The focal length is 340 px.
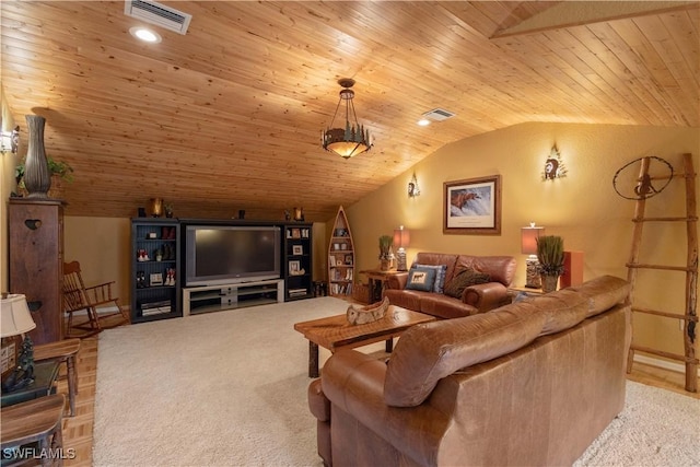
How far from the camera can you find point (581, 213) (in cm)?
376

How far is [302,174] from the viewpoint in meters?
5.12

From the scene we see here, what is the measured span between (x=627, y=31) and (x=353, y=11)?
4.93 ft

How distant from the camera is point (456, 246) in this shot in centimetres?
507

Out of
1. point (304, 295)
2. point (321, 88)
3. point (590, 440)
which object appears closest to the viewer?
point (590, 440)

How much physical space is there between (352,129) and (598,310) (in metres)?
2.17

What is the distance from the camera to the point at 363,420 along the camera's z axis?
4.57 ft

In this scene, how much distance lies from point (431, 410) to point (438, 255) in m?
3.88

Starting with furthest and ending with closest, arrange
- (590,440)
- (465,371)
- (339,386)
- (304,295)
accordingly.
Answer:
(304,295) → (590,440) → (339,386) → (465,371)

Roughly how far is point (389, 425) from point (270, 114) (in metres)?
3.22

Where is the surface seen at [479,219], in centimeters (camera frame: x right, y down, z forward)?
(183, -20, 476)

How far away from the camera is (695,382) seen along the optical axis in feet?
8.89

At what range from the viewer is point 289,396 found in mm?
2549

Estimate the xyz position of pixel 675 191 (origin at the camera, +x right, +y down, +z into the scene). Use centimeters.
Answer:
(300, -38, 312)

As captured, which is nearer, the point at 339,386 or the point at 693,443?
the point at 339,386

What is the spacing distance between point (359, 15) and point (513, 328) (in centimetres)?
201

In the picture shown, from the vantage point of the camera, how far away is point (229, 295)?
5.55 metres

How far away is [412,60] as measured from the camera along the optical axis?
105 inches

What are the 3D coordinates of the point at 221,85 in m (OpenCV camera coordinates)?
(-1.15, -1.32, 3.02)

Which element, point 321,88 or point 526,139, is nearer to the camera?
point 321,88

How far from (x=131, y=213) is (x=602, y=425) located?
589 centimetres

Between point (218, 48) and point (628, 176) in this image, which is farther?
point (628, 176)

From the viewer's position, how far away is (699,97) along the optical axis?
2.37 m
